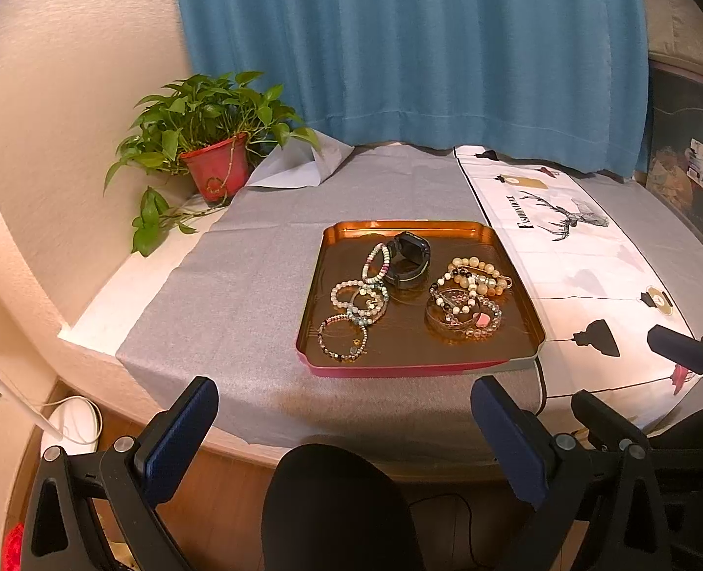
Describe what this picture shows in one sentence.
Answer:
A tray holding several beaded bracelets and a dark watch sits on a cloth-covered surface, with a potted green plant and a blue curtain behind it and black gripper arms in the foreground.
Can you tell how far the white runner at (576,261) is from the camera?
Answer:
36.0 cm
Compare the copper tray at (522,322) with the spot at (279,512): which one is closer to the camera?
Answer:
the spot at (279,512)
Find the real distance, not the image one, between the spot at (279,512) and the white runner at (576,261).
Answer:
48.7 cm
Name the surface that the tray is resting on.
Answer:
A surface covered with grey cloth
